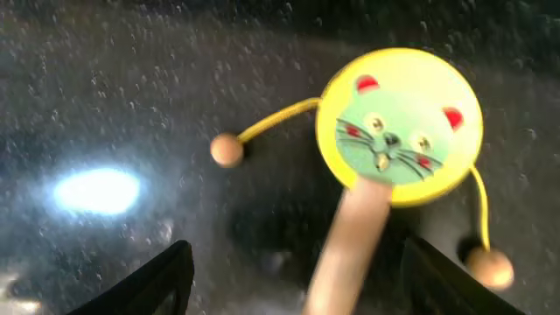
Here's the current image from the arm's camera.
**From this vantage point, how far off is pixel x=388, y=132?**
Around 0.089 m.

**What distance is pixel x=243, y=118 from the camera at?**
Around 0.112 m.

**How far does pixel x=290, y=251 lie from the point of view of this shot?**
Around 0.110 m.

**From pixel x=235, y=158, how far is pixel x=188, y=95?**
Around 0.036 m.

